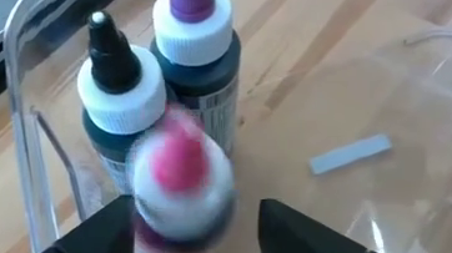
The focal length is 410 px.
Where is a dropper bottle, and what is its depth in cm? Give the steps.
Location: (119, 82)
Endpoints: (82, 105), (165, 98)
Size in pixels = sqrt((165 - 82)^2 + (105 - 98)^2) = 83 px
Physical size ≈ 2.4 cm
Depth = focal length * physical size / size in pixels = 410 * 2.4 / 83 = 11.9 cm
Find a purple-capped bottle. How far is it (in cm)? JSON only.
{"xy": [196, 40], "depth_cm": 12.3}
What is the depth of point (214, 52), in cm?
12.8
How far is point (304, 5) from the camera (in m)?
0.257
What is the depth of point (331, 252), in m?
0.075
